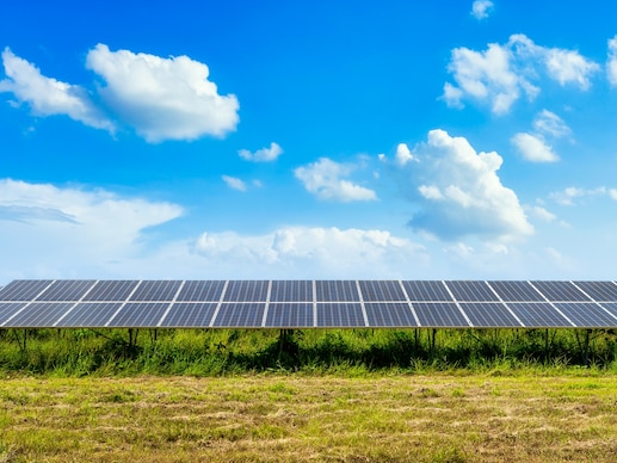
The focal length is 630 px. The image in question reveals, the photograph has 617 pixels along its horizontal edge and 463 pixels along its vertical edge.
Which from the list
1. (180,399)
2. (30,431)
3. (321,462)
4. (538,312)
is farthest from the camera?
(538,312)

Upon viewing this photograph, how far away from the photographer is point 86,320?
57.4ft

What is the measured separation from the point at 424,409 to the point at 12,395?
8338 mm

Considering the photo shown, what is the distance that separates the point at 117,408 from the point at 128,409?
0.26 metres

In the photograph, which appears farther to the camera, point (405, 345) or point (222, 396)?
point (405, 345)

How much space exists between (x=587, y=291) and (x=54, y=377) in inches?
654

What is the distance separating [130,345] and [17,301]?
4527 mm

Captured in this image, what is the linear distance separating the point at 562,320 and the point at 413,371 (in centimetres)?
471

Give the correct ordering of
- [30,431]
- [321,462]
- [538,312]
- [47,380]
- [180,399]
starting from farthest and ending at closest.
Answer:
1. [538,312]
2. [47,380]
3. [180,399]
4. [30,431]
5. [321,462]

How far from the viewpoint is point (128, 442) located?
9.90 metres

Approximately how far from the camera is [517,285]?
21261 millimetres

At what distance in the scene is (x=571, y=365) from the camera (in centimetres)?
1708

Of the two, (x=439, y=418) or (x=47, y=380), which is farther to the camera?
(x=47, y=380)

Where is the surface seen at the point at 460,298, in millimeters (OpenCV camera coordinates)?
(4779, 2130, 19622)

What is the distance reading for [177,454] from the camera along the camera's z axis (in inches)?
365

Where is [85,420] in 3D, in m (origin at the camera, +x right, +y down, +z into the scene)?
(-3.90, 3.31, 11.07)

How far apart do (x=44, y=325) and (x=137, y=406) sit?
21.4 feet

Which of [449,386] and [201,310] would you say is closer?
[449,386]

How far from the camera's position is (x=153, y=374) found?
16.5m

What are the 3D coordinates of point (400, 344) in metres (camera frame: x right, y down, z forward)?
(2.70, 3.31, 18.30)

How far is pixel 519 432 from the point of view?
10.2 m

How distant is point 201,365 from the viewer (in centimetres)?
1661

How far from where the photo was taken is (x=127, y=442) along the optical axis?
989cm
